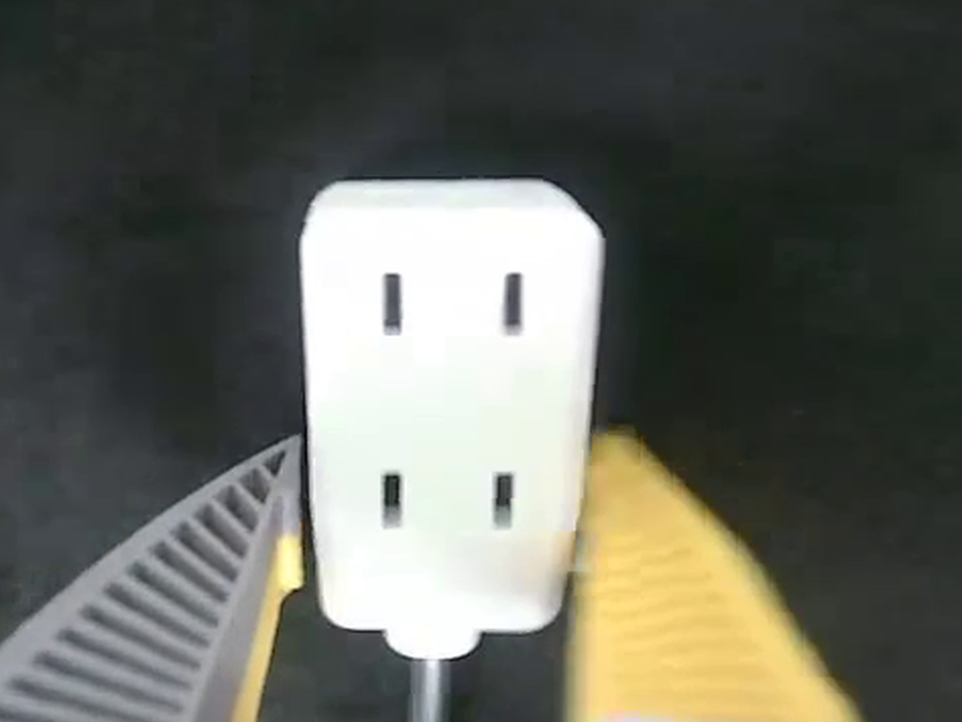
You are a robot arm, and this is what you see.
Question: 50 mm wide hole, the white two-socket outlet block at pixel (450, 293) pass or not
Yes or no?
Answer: Yes.

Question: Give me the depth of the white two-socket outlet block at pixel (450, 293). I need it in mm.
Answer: 95 mm.

